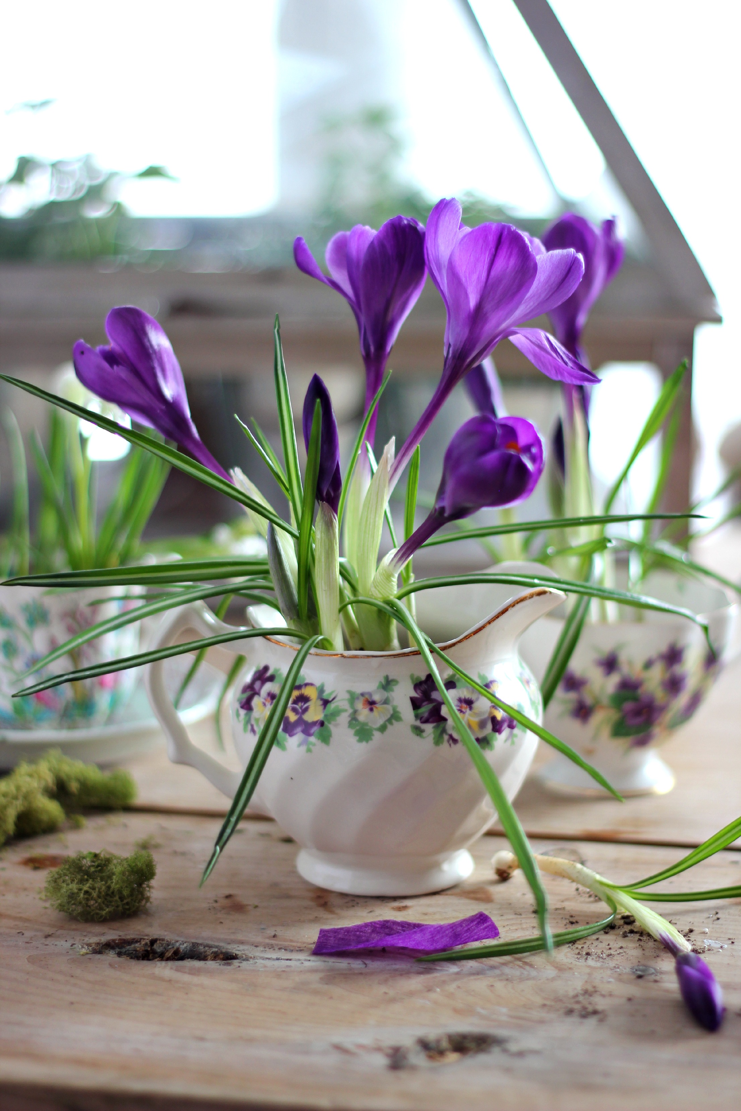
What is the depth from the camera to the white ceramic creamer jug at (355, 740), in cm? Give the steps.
Edge pixels: (146, 670), (565, 597)
Real size across the view ≈ 16.2 cm
Size in the image = √((565 − 146)² + (670 − 597)²) = 425 px
Focal length ≈ 890 px
Distance = focal length × real size ÷ size in the image = 890 × 16.2 ÷ 425 = 33.9 cm
